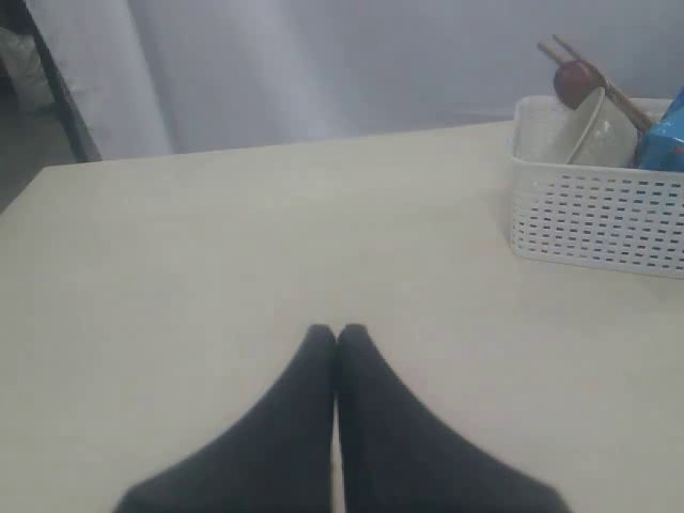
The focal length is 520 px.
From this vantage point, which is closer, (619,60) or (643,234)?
(643,234)

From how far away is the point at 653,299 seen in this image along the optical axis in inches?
16.10

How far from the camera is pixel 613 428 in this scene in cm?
32.1

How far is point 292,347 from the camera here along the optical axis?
39.8 cm

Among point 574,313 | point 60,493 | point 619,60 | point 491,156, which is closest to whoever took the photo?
point 60,493

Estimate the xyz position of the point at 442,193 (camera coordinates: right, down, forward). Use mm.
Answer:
(112, -42, 571)

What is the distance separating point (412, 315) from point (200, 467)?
0.363 metres

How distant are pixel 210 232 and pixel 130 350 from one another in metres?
0.164

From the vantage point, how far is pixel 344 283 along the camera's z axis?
17.94 inches

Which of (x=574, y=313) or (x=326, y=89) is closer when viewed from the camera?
(x=574, y=313)

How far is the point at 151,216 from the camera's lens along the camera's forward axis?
1.910 feet

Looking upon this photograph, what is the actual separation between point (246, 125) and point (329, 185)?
0.849ft

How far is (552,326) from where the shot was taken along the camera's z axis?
394 mm

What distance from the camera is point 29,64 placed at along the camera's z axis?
1.224 m

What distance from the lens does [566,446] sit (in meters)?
0.313

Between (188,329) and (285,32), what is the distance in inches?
18.90

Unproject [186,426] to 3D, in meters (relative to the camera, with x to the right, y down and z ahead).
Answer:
(-0.101, 0.127, 0.348)

